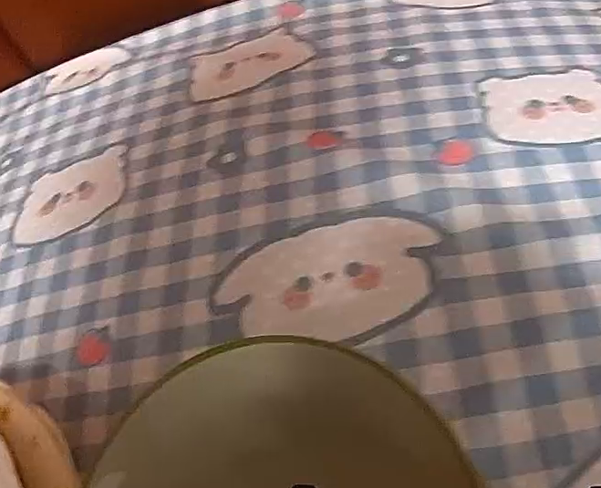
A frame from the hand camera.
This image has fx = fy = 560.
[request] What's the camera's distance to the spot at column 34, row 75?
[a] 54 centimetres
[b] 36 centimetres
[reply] a
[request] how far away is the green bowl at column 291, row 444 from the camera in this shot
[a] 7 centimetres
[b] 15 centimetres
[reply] b
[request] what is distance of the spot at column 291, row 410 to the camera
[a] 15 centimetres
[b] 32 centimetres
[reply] a
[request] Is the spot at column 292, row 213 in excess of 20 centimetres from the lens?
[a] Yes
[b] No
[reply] a
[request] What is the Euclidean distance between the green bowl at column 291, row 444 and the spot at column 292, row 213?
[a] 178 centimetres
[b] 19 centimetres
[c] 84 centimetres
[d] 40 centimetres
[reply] b
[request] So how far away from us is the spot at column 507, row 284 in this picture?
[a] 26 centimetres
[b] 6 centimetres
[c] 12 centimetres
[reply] a
